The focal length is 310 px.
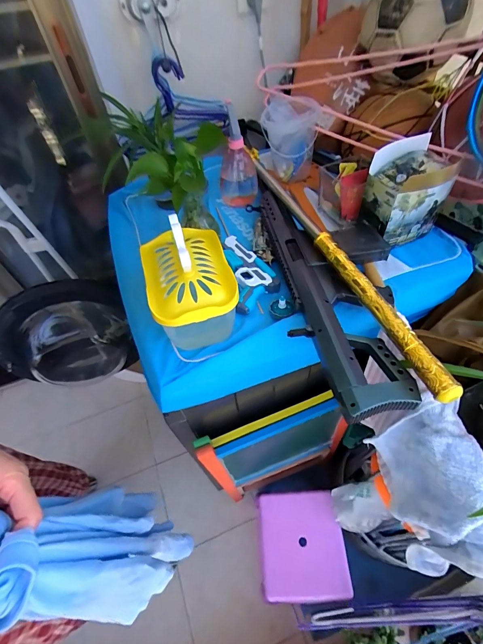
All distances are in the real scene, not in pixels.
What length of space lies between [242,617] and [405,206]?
3.850 ft

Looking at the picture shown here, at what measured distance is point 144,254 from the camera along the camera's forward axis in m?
0.477

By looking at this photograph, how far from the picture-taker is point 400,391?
36.6 cm

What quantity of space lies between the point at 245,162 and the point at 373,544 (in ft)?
3.317

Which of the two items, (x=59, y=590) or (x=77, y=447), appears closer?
(x=59, y=590)

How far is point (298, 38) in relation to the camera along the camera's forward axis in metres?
0.856

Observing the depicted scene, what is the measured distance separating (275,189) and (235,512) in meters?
1.032

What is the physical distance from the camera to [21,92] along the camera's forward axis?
1.497 m

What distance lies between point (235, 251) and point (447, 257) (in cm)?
39.0

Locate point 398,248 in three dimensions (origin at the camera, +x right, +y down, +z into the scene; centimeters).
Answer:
(29.9, -14.1, 59.9)

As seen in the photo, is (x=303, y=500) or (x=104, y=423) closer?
(x=303, y=500)

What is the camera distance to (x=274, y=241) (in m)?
0.595

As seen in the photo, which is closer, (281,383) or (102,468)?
(281,383)

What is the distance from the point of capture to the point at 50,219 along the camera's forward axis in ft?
4.484

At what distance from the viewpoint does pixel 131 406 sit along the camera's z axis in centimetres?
138.3

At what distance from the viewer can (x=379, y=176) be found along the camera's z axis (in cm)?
54.0

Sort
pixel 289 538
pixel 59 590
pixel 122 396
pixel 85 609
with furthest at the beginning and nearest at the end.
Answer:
pixel 122 396 > pixel 289 538 > pixel 85 609 > pixel 59 590

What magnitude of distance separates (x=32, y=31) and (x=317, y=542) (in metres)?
2.177

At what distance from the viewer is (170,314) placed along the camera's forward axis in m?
0.402

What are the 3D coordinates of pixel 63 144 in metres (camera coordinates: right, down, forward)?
(-0.877, -0.877, 1.547)

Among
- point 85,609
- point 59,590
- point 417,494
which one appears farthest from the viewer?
point 417,494

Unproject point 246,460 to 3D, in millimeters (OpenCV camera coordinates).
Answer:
(15, 372, 842)

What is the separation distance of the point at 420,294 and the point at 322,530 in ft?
2.217
